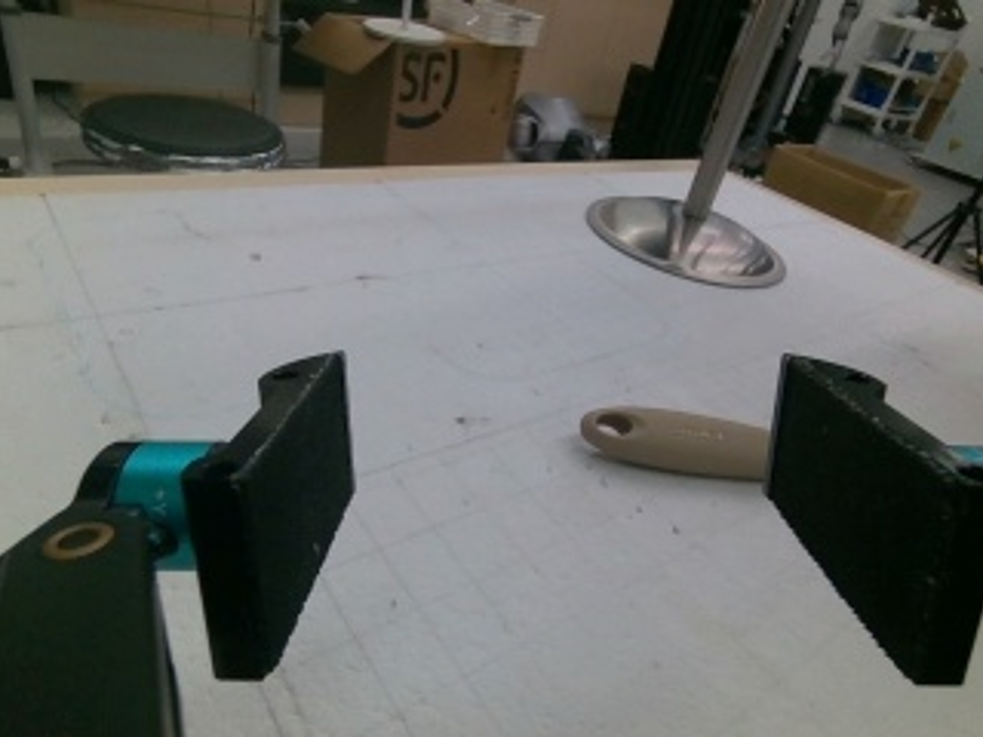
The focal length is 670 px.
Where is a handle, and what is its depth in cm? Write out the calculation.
Position in the image: (658, 437)
Edge pixels: (670, 467), (679, 413)
Span in the image = √((679 - 670)² + (467 - 413)²) = 55 px
Real span ≈ 2.2 cm
Distance from the camera = focal length · real span / span in the image = 670 · 2.2 / 55 = 26.8 cm
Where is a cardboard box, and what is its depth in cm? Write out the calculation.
Position in the image: (419, 105)
Edge pixels: (327, 89), (514, 89)
Span in the image = 514 - 327 = 187 px
Real span ≈ 54.4 cm
Distance from the camera = focal length · real span / span in the image = 670 · 54.4 / 187 = 194.9 cm
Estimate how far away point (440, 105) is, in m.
1.827
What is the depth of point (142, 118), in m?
1.105
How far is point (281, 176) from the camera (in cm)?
43.7
